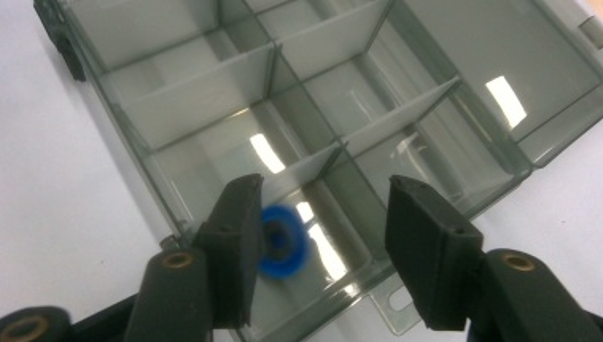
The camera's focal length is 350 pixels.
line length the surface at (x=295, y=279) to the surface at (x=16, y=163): 13cm
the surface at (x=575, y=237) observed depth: 18cm
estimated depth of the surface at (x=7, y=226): 14cm
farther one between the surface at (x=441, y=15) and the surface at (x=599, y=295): the surface at (x=441, y=15)
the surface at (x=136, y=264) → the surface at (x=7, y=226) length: 5cm
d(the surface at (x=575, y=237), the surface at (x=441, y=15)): 15cm
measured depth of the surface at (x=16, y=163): 15cm
